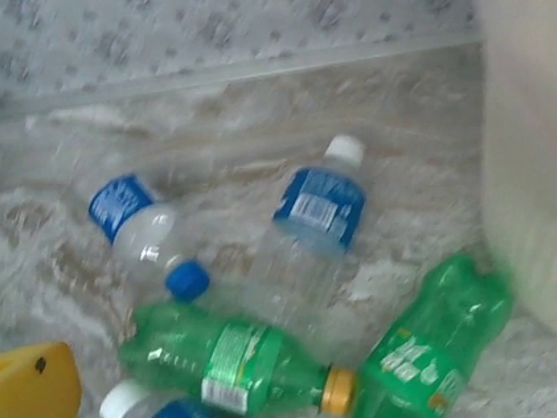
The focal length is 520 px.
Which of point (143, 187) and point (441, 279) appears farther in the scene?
point (143, 187)

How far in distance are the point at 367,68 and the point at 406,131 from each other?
0.09 metres

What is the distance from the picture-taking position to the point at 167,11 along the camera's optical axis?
1.669 ft

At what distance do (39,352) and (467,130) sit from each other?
16.67 inches

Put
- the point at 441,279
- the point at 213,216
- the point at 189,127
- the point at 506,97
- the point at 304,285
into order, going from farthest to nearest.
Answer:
the point at 189,127 → the point at 213,216 → the point at 304,285 → the point at 441,279 → the point at 506,97

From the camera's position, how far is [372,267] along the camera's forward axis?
16.15 inches

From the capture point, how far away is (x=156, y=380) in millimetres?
367

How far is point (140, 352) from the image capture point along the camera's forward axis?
37.0 cm

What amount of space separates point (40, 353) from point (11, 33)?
54.1 cm

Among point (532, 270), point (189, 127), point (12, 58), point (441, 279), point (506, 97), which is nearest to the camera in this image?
point (506, 97)

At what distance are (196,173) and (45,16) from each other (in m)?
0.22

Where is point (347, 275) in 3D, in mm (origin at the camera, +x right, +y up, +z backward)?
(55, -53, -413)

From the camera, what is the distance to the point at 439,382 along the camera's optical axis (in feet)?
1.01

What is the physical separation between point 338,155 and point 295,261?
0.09 m

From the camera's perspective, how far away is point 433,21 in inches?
20.20

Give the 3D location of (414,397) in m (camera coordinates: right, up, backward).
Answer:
(0.081, -0.111, -0.306)

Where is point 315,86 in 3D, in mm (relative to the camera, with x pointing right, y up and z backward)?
(38, 123, -511)

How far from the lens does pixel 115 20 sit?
519 mm

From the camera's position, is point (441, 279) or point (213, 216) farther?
point (213, 216)

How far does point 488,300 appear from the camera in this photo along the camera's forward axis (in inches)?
12.89

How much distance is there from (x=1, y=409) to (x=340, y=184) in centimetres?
31.6

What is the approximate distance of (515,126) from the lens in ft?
0.73

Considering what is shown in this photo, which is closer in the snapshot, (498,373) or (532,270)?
(532,270)
